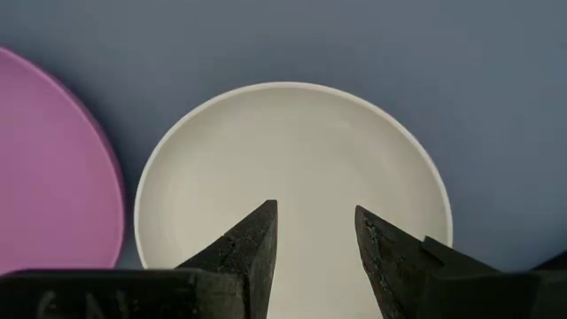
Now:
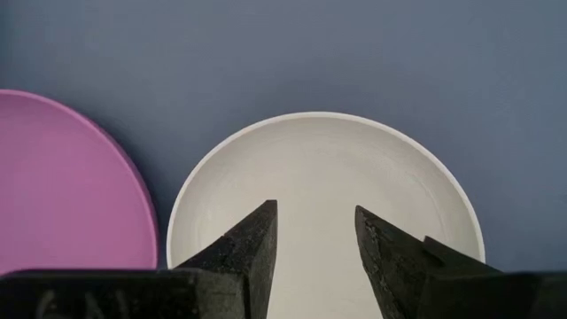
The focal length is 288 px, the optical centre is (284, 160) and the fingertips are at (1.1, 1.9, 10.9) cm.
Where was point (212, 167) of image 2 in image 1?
[184, 135]
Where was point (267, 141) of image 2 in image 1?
[247, 112]
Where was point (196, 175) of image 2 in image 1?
[166, 143]
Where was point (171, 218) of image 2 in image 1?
[138, 189]
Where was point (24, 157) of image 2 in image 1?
out of view
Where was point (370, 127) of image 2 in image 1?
[361, 106]
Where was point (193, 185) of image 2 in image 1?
[163, 154]
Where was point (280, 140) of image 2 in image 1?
[261, 112]
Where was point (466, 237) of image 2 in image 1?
[438, 228]
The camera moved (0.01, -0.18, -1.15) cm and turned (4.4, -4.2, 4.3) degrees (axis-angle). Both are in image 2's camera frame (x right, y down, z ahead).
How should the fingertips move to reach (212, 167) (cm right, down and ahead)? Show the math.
Match in image 1: (184, 135)
Lens distortion: small
Without the rotation = (184, 135) rotated by (-4.4, 4.2, -4.3) degrees = (207, 164)
Parallax in x = 207 - 212 = -5 px, too small to triangulate
Depth by eye: about 18.7 cm
Right of the camera = (x - centre x) * depth / focal length = (212 - 284) * 18.7 / 288 = -4.7 cm
Down from the camera = (y - centre y) * depth / focal length = (167 - 160) * 18.7 / 288 = 0.5 cm
From the fingertips = (right, down, depth) - fingertips = (-4.7, 0.5, 18.7) - (1.1, 1.9, 10.9) = (-5.8, -1.4, 7.8) cm
Between the fingers? no
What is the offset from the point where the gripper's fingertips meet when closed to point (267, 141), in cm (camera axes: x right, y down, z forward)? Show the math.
Match in image 1: (247, 112)
Lens distortion: small
Without the rotation = (247, 112) rotated by (-4.4, 4.2, -4.3) degrees = (266, 137)
Parallax in y = 137 - 141 = -4 px, too small to triangulate
Depth by eye: about 18.5 cm
Right of the camera = (x - centre x) * depth / focal length = (267 - 284) * 18.5 / 288 = -1.1 cm
Down from the camera = (y - centre y) * depth / focal length = (141 - 160) * 18.5 / 288 = -1.2 cm
From the fingertips = (right, down, depth) - fingertips = (-1.1, -1.2, 18.5) - (1.1, 1.9, 10.9) = (-2.2, -3.1, 7.6) cm
Between the fingers? no
